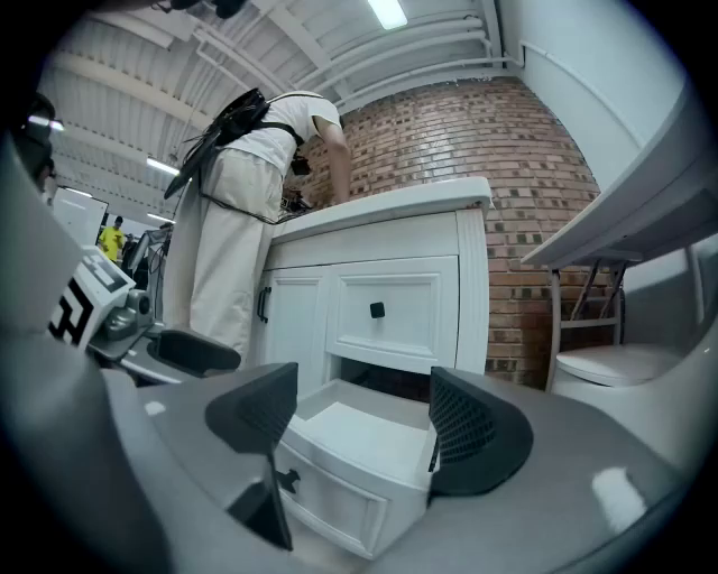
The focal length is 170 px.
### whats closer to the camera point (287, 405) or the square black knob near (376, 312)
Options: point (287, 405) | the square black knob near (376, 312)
point (287, 405)

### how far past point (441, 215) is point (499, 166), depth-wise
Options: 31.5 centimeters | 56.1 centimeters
31.5 centimeters

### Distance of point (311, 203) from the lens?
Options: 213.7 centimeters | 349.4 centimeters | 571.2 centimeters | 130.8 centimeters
130.8 centimeters

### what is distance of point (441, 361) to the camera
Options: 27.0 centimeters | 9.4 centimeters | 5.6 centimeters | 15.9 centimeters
27.0 centimeters

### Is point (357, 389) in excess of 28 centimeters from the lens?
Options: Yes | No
Yes

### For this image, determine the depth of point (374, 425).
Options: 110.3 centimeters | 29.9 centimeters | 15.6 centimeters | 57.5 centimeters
29.9 centimeters

